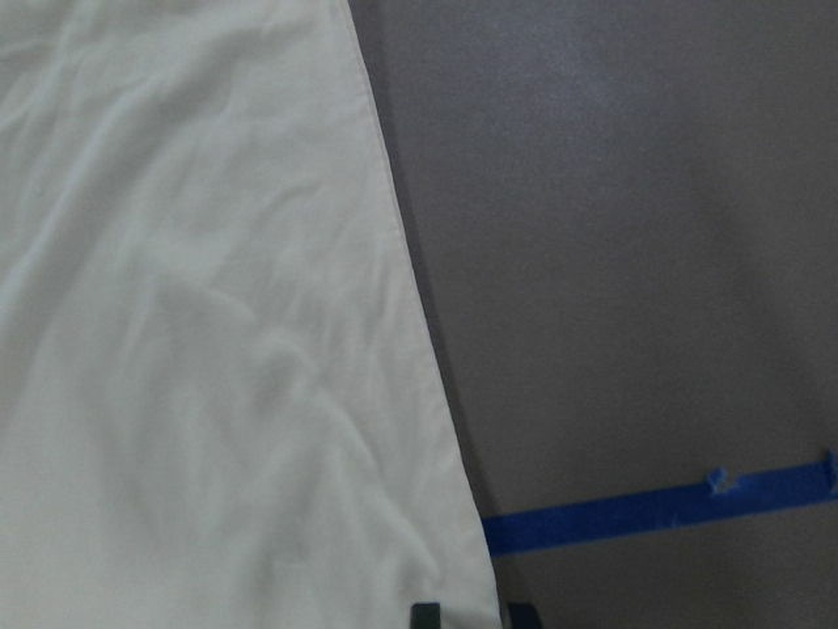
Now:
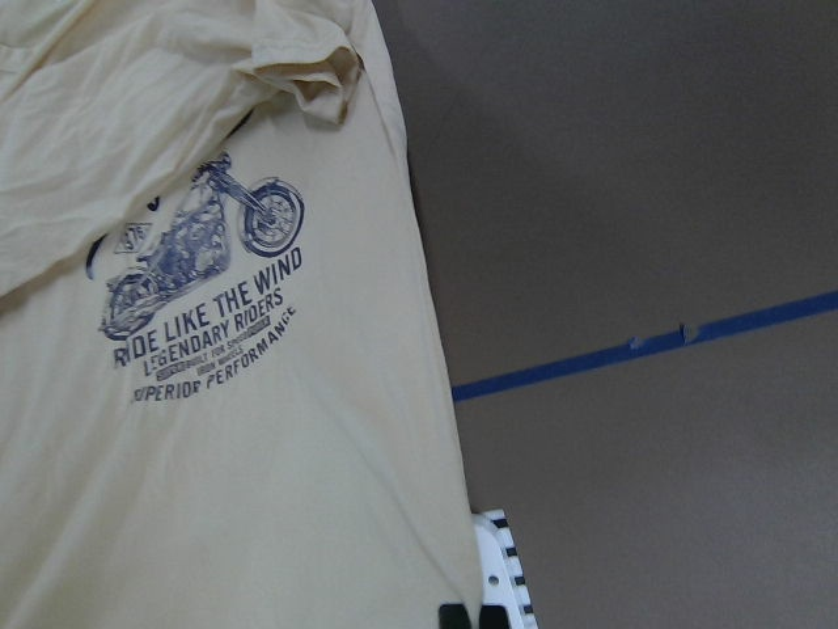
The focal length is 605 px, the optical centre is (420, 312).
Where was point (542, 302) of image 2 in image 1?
[521, 367]
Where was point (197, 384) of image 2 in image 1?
out of view
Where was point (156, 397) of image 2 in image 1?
out of view
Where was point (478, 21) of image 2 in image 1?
out of view
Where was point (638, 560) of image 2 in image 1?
out of view
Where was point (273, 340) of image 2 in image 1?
out of view
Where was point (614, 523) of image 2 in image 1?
out of view
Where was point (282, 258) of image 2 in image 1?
out of view
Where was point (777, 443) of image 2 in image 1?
out of view
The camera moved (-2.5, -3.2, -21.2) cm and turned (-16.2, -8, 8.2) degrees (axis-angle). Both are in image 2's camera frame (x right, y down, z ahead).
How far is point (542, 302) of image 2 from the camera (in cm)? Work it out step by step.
Same point in image 1: (521, 367)
Lens distortion: small
Corrected for the turn = (521, 367) rotated by (16.2, 8, -8.2) degrees = (608, 171)
Parallax in y = 171 - 302 = -131 px
Pixels from centre = 171 - 312 = -141 px
Depth = (focal length * move down - pixels from centre * move ahead) / parallax = (605 * (-3.2) - (-141) * (-21.2)) / (-131) = (-1936 - 2989.2) / (-131) = -4925.2 / (-131) = 37.6 cm
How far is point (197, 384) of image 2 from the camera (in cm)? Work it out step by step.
Same point in image 1: out of view, so can't triangulate
Depth by eye ≈ 41.8 cm
